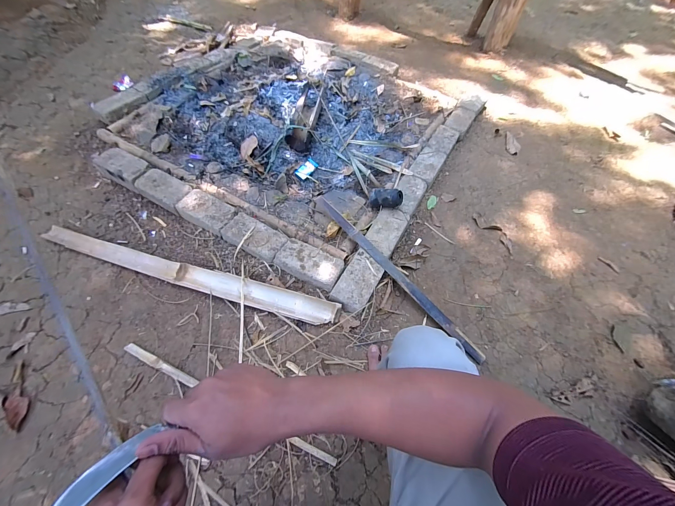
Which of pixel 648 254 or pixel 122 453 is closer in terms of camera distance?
pixel 122 453

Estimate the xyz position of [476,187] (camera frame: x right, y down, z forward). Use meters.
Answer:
(0.611, -0.286, 1.255)

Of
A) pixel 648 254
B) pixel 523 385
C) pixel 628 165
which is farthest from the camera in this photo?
pixel 628 165

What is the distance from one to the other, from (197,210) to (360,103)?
3.521 ft

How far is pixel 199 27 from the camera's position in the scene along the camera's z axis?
2079mm

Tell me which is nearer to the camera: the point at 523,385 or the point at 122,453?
the point at 122,453

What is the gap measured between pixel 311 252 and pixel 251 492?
620 mm

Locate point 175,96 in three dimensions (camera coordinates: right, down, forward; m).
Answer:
(-0.793, -0.767, 1.396)

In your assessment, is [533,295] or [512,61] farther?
[512,61]

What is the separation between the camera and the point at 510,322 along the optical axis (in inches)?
35.70

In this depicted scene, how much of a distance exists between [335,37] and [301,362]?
7.759ft

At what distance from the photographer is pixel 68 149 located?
122.6 centimetres

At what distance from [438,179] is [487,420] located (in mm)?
1150

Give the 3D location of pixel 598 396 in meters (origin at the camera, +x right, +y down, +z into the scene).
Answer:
(0.718, 0.394, 0.783)

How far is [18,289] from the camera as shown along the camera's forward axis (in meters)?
0.924

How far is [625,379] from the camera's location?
0.814 metres

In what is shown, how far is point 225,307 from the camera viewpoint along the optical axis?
0.892 meters

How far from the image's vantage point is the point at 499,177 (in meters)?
1.298

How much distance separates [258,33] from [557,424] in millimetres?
2395

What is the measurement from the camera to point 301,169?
1269mm

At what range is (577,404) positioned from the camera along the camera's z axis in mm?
764

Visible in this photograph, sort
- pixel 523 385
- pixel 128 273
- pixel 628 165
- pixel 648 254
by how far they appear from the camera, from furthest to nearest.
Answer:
pixel 628 165 > pixel 648 254 > pixel 128 273 > pixel 523 385

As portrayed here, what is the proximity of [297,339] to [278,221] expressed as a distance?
1.380 feet
